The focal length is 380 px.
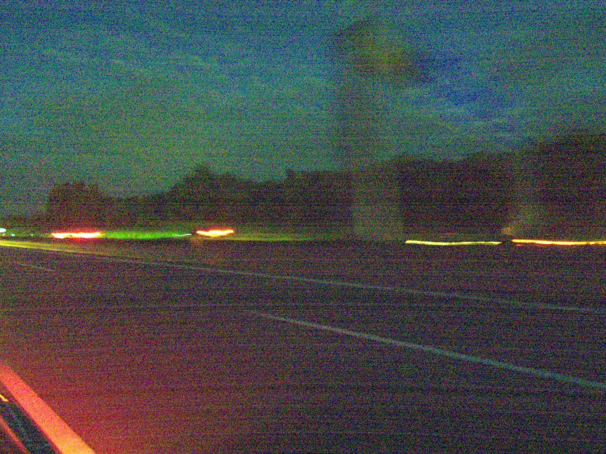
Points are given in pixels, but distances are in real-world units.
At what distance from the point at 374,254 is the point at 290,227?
3609cm

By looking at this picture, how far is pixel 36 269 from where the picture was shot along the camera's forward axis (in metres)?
15.7

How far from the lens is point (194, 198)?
60.6m

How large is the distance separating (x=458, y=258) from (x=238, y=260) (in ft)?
27.9

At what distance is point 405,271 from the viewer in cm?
995

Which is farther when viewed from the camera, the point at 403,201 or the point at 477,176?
the point at 403,201

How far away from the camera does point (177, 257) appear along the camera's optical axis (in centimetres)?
1795

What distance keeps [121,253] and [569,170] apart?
1280 inches

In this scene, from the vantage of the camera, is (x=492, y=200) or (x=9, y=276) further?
(x=492, y=200)

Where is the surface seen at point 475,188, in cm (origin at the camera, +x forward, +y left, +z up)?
(3170, -1466, 316)

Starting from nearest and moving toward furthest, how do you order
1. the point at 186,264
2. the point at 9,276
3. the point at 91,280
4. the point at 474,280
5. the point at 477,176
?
the point at 474,280 → the point at 91,280 → the point at 9,276 → the point at 186,264 → the point at 477,176

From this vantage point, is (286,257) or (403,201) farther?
(403,201)

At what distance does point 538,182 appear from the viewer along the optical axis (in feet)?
96.9

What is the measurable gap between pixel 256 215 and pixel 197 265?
130ft

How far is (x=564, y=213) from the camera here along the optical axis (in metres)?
28.6

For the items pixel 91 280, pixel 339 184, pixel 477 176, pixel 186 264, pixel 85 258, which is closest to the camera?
pixel 91 280

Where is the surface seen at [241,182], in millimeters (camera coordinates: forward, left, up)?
(61508, 9873, 7067)

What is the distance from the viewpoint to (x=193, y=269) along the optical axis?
1424cm

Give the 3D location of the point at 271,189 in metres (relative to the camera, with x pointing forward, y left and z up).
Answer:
(61.93, 5.16, 5.99)

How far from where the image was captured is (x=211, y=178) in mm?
60543

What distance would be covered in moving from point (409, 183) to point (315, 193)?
10.8 metres

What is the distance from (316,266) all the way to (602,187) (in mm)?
26027

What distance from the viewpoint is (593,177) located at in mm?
27680
